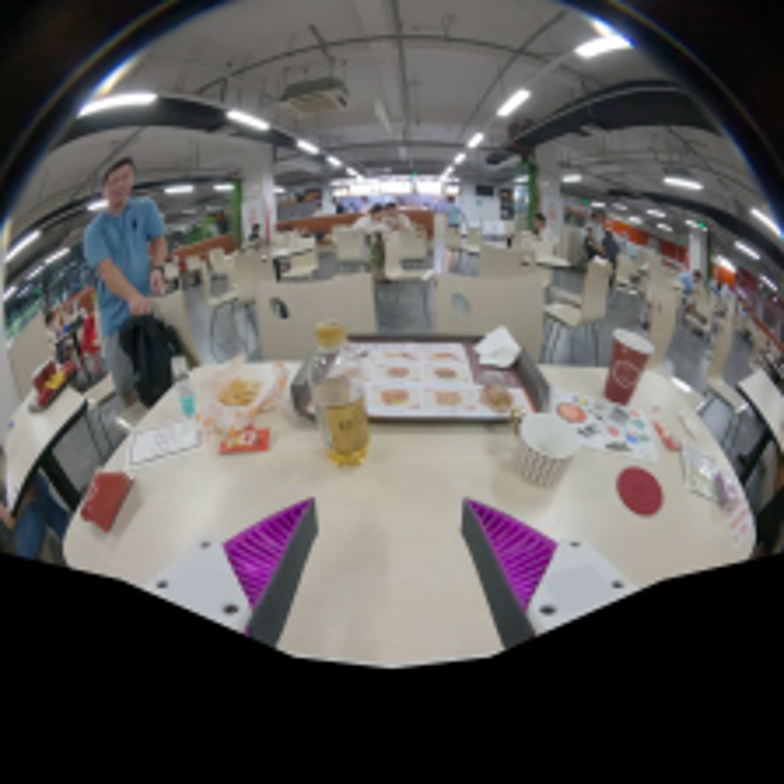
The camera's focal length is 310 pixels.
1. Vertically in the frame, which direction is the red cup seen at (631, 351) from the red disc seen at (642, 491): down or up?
Up
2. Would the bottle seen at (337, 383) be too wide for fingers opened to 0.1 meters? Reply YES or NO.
NO
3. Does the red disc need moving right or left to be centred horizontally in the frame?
Left
